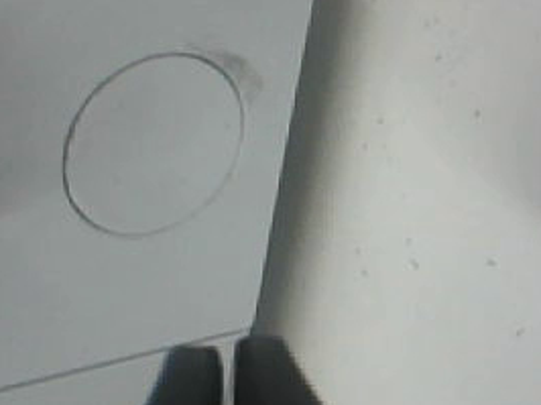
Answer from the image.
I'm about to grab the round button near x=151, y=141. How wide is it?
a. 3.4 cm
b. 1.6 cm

a

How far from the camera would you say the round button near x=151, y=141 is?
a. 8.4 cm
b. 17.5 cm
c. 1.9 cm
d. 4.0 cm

b

